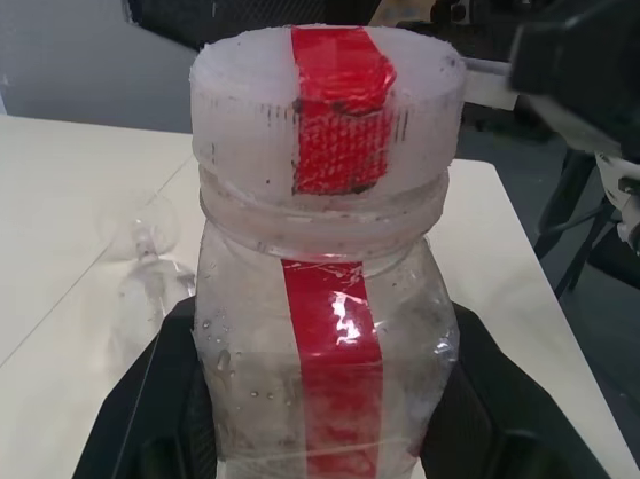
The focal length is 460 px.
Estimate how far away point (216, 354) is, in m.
0.065
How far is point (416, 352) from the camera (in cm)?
6.3
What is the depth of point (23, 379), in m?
0.296
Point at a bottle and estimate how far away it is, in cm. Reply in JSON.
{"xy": [327, 125], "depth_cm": 5.4}
